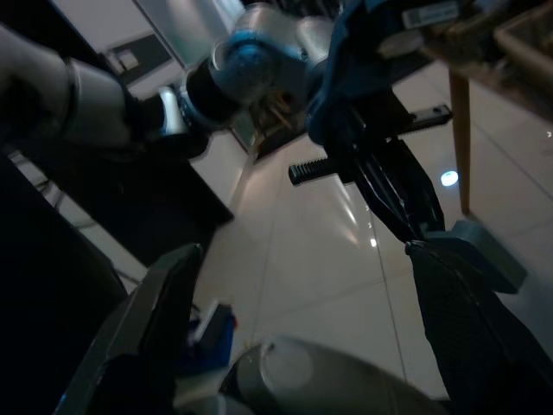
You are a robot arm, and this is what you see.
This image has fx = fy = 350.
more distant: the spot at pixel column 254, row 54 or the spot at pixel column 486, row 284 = spot at pixel column 254, row 54
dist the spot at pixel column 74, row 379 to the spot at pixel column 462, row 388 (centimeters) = 8.2
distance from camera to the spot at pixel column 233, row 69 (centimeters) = 30.1
